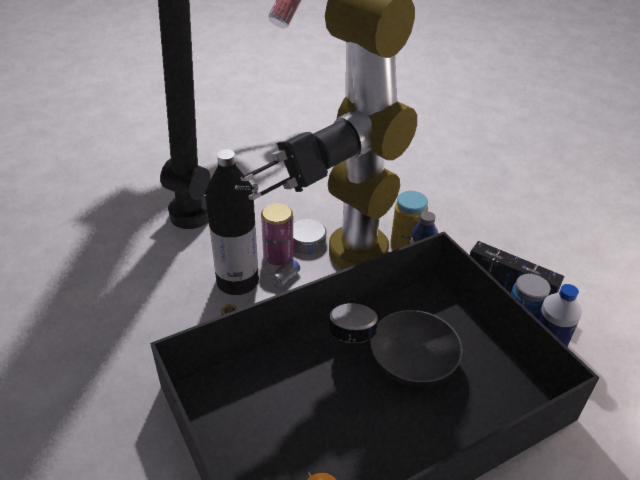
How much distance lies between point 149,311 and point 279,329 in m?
0.27

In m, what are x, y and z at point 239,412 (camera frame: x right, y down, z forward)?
(-0.136, 0.292, 1.069)

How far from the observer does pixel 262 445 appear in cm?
102.3

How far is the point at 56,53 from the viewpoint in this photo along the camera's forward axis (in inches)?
81.70

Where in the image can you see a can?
(309, 236)

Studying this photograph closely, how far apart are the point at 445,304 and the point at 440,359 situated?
14.8cm

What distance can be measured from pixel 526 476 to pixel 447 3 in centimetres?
197.2

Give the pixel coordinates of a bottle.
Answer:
(232, 228)

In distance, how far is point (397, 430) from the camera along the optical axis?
1049 mm

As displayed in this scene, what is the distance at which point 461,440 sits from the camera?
1.04 metres

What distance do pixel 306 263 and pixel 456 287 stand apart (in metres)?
0.32

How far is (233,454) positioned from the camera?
1010 millimetres

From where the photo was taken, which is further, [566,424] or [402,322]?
[402,322]

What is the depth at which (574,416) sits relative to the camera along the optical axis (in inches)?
41.44

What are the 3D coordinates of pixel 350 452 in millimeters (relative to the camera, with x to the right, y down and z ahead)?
(49, 343, 1017)

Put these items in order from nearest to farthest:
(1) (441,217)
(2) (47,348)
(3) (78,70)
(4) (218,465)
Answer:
1. (4) (218,465)
2. (2) (47,348)
3. (1) (441,217)
4. (3) (78,70)

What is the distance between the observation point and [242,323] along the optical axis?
1.11 metres

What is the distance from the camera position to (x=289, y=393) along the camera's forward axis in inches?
43.27

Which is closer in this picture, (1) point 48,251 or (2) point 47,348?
(2) point 47,348
